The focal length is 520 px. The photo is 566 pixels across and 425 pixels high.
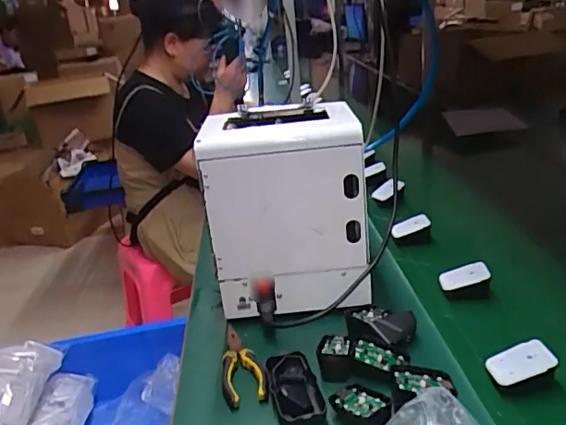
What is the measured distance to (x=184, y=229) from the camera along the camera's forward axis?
4.758ft

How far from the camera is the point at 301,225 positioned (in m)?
0.685

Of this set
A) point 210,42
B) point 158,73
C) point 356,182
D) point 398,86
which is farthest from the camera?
point 398,86

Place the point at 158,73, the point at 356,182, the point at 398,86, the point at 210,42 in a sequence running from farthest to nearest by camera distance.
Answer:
1. the point at 398,86
2. the point at 158,73
3. the point at 210,42
4. the point at 356,182

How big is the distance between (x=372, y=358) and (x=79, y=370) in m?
0.646

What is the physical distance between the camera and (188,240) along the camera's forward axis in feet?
4.783

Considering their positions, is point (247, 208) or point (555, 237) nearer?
point (247, 208)

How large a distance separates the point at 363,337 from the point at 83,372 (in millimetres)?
626

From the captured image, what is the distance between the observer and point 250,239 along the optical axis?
2.291 feet

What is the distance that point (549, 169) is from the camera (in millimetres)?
1304

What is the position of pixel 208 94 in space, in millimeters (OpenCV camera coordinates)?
(-199, -315, 1385)

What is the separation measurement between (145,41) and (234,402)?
1.145m

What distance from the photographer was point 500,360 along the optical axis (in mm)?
590

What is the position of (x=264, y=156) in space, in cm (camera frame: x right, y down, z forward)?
(-2.3, -6.9, 64.2)

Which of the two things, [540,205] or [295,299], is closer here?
[295,299]

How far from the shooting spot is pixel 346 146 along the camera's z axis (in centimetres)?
64.1

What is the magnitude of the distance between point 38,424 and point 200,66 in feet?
3.008

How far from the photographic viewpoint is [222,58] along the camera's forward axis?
4.268 feet

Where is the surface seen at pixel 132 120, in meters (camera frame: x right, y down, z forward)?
(-0.407, -0.249, 1.406)

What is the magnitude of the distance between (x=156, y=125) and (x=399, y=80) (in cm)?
127.4

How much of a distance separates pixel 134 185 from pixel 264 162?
36.91 inches

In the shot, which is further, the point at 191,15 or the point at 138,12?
the point at 138,12

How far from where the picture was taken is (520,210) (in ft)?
4.717
